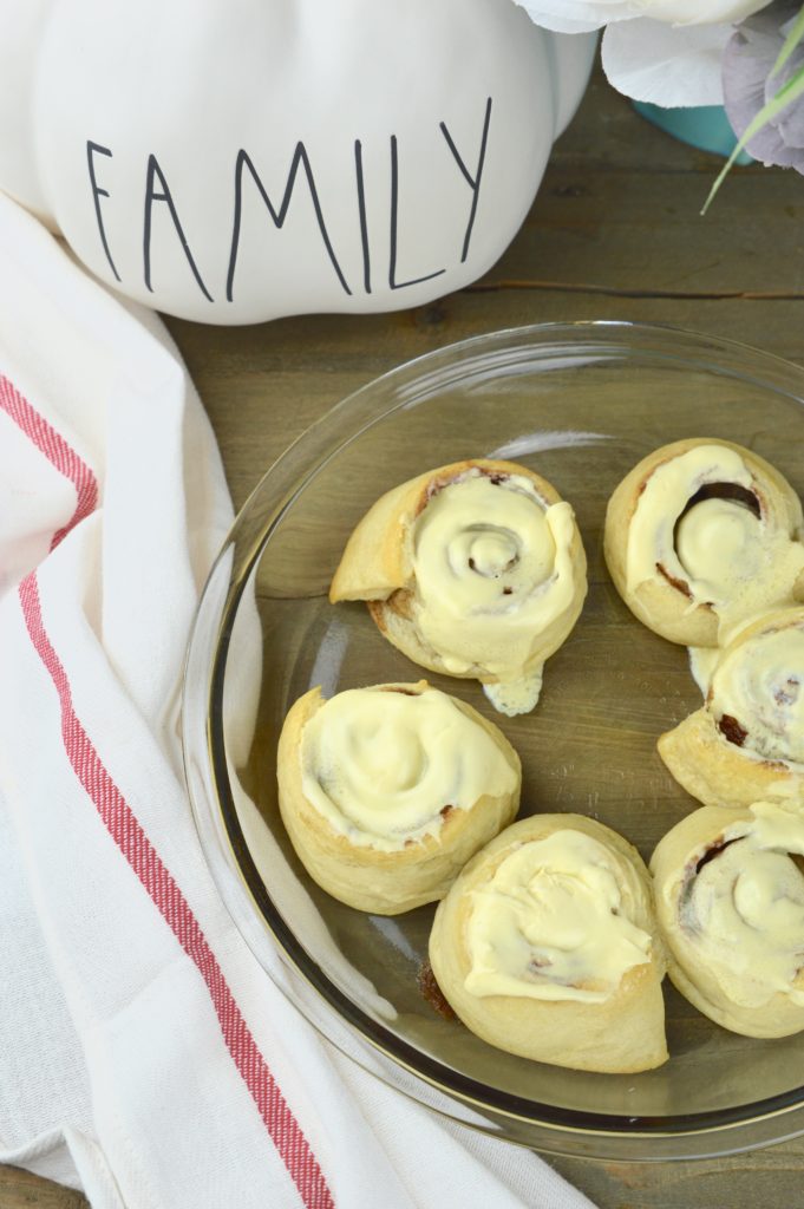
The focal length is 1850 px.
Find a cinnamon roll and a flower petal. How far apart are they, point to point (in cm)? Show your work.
Cinnamon roll: at (555, 948), depth ≈ 49.6 cm
Flower petal: at (666, 61), depth ≈ 46.6 cm
Gap across the image ≈ 23.0 cm
Depth gap = 49.6 - 46.6 = 3.0 cm
Total distance = sqrt(gap across the image^2 + depth gap^2) = sqrt(23.0^2 + 3.0^2) = 23.2 cm
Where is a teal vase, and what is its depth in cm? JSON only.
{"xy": [695, 128], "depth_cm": 59.6}
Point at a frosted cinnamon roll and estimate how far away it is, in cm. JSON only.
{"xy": [470, 573], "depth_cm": 52.7}
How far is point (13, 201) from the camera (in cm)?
56.6
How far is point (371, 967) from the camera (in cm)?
52.7
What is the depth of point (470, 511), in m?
0.53
